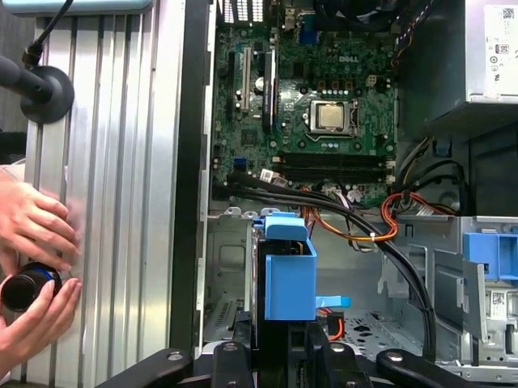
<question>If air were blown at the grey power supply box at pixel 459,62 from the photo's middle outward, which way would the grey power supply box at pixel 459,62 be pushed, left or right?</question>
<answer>right</answer>
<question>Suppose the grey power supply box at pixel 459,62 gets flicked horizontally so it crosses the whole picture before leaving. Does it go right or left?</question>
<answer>left</answer>
